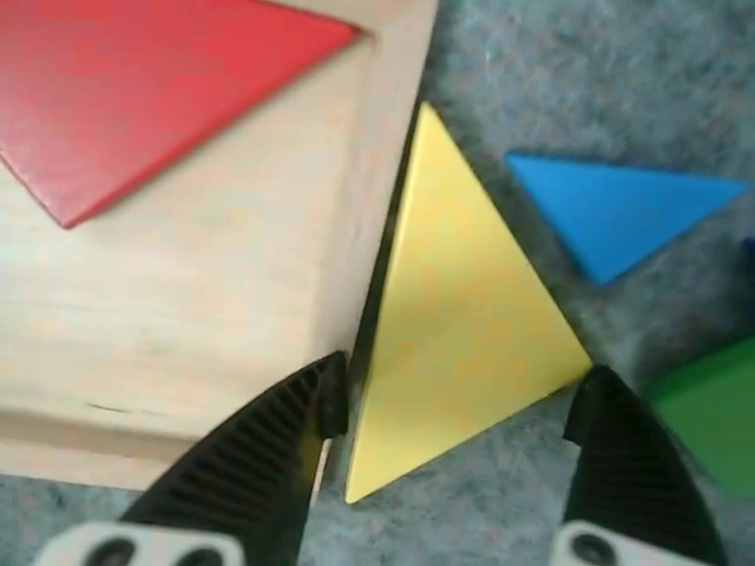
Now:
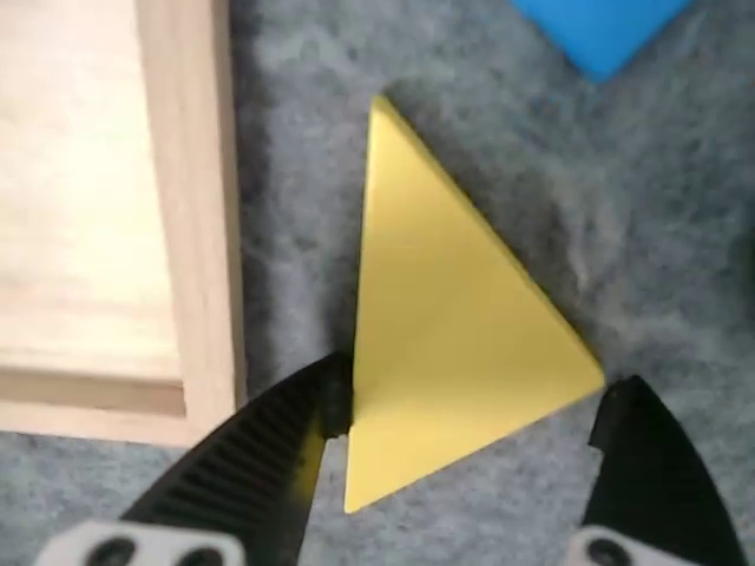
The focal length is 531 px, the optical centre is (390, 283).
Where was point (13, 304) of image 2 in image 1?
[108, 375]
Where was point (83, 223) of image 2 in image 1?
[201, 318]
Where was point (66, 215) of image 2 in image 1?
[191, 310]
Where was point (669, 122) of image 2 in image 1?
[639, 316]
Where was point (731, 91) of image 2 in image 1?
[680, 303]
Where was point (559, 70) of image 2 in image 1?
[572, 271]
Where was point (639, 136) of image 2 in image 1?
[619, 322]
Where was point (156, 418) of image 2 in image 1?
hidden
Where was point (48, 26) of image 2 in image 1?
[237, 181]
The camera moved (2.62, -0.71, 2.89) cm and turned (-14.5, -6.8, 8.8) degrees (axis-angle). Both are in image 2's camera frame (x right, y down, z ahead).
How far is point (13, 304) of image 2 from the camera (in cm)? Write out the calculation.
In image 1: (108, 375)
Lens distortion: small
With the camera's turn undone = (108, 375) rotated by (14.5, 6.8, -8.8) degrees = (195, 273)
Disparity in x = 195 - 13 = 182 px
Pixels from centre = 195 - 390 = -195 px
Depth = (focal length × move right - pixels from centre × move ahead) / disparity = (531 × 2.62 - (-195) × 2.89) / 182 = (1391.22 - (-563.55)) / 182 = 1954.77 / 182 = 10.7 cm
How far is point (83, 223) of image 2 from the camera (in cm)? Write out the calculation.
In image 1: (201, 318)
Lens distortion: small
With the camera's turn undone = (201, 318) rotated by (14.5, 6.8, -8.8) degrees = (265, 207)
Disparity in x = 265 - 83 = 182 px
Pixels from centre = 265 - 390 = -125 px
Depth = (focal length × move right - pixels from centre × move ahead) / disparity = (531 × 2.62 - (-125) × 2.89) / 182 = (1391.22 - (-361.25)) / 182 = 1752.47 / 182 = 9.6 cm
